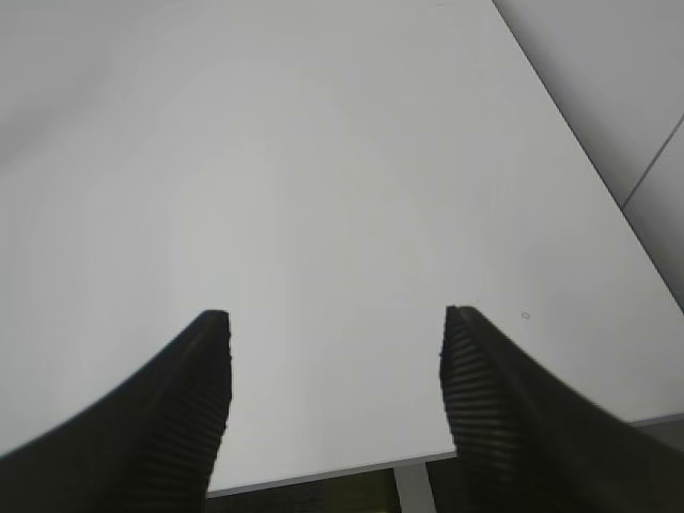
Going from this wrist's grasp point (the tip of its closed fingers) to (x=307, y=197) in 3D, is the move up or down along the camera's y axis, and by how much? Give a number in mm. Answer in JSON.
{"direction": "up", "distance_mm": 61}

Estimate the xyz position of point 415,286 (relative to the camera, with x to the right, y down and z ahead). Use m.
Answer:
(0.056, 0.040, 0.417)

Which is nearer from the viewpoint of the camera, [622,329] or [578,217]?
[622,329]

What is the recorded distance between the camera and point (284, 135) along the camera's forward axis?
20.85 inches

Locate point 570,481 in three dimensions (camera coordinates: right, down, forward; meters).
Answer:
(0.026, 0.028, 0.062)

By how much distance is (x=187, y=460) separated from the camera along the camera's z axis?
0.090 meters

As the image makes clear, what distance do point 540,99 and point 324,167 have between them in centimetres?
25.4

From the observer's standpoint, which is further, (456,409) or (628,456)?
(456,409)

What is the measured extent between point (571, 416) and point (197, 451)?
6.3cm

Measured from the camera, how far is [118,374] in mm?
365

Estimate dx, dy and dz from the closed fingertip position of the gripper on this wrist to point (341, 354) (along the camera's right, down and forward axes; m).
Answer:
(-0.001, 0.060, 0.258)

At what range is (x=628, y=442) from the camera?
69 millimetres

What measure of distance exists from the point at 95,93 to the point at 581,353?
530 mm

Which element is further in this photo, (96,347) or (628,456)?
(96,347)

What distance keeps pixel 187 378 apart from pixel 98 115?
528 millimetres

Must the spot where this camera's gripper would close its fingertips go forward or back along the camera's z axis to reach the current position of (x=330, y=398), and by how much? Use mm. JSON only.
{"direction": "forward", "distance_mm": 238}

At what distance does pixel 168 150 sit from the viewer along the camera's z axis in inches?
20.12

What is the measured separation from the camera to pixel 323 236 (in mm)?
448

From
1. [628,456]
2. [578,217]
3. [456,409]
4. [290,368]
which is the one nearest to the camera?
[628,456]

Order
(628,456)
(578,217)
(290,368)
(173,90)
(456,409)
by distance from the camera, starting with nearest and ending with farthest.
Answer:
(628,456)
(456,409)
(290,368)
(578,217)
(173,90)

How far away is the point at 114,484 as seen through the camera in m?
0.061

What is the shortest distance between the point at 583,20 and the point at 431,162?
0.211 m

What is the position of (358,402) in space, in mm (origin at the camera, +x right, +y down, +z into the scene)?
(9, 113, 358)

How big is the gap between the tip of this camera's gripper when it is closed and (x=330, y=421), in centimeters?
24.8

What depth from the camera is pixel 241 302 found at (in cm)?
40.5

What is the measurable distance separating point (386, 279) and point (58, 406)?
9.70 inches

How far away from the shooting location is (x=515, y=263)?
43.0 centimetres
